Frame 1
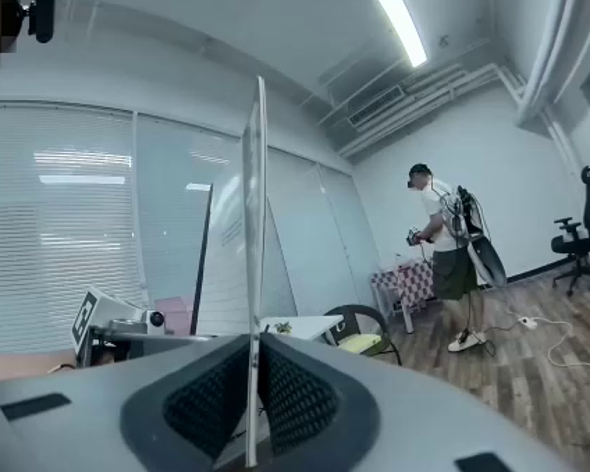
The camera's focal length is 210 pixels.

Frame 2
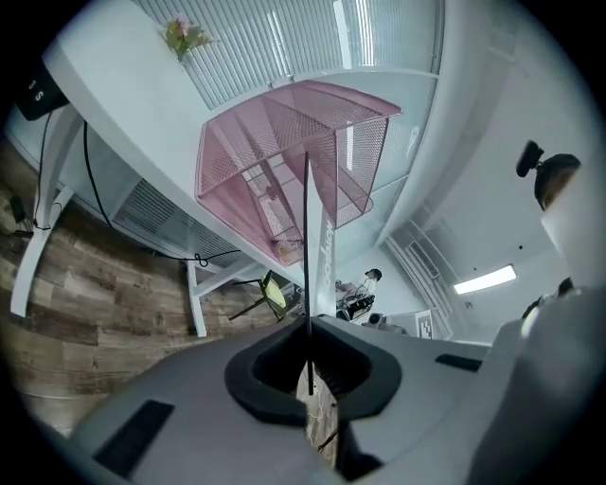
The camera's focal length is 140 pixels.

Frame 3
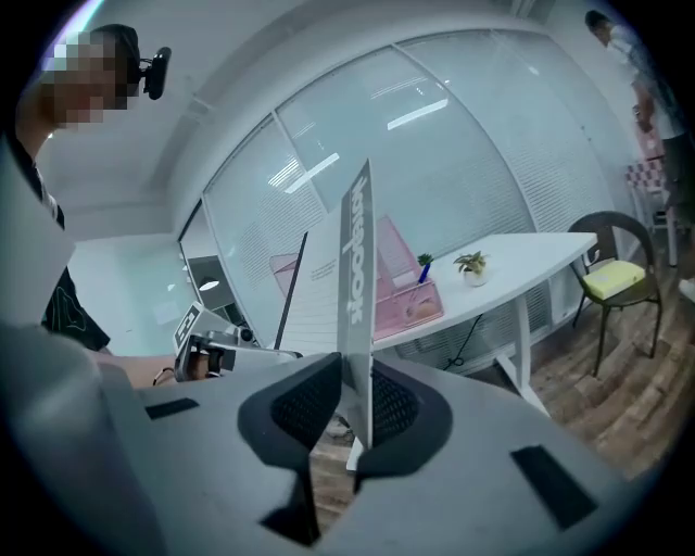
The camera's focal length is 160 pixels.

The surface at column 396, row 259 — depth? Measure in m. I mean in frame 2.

3.19 meters

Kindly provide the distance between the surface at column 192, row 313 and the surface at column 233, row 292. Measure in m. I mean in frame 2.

0.60 meters

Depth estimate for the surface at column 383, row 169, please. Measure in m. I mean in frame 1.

3.30 meters

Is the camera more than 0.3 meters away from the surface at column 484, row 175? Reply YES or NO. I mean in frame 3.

YES

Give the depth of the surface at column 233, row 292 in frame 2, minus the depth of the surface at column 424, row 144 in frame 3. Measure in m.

0.68 meters

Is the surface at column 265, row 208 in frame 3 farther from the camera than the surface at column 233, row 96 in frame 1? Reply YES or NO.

NO

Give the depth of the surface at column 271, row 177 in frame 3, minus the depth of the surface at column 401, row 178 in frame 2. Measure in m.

-0.35 meters

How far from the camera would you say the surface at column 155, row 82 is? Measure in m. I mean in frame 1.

1.23 meters

